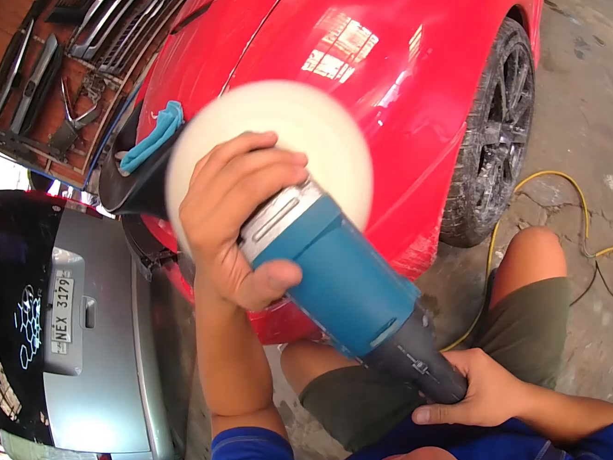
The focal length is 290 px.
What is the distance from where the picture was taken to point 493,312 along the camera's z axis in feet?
1.406

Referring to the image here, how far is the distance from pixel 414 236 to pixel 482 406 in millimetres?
319

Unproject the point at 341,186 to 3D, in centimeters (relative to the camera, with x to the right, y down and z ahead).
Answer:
(3.8, -4.8, 31.0)

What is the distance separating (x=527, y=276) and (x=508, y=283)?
42 millimetres

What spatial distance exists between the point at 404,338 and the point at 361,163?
0.198m

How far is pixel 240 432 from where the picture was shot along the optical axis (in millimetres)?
285

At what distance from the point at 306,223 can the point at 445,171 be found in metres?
0.308

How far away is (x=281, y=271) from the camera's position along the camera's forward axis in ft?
0.533

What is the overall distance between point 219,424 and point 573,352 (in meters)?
0.982

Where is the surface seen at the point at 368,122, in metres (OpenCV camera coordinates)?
(0.091, -0.164, 0.408)

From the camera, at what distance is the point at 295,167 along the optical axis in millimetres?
204

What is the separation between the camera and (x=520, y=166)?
2.516 ft

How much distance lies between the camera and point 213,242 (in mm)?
187

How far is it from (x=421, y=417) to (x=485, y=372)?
8.0 centimetres

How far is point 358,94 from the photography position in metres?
0.413

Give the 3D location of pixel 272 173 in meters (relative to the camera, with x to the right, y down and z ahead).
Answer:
(-0.024, -0.038, 0.192)

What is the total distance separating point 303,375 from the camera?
63.1cm

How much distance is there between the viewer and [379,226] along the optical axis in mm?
423
